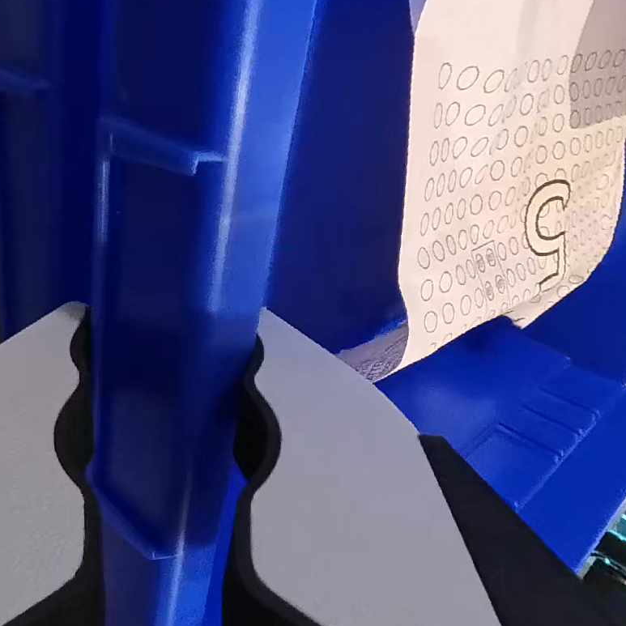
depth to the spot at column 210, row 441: 0.11 m.
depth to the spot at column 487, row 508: 0.09 m.
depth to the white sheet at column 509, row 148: 0.22 m.
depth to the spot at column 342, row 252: 0.24 m.
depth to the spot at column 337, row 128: 0.21 m.
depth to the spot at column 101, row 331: 0.11 m.
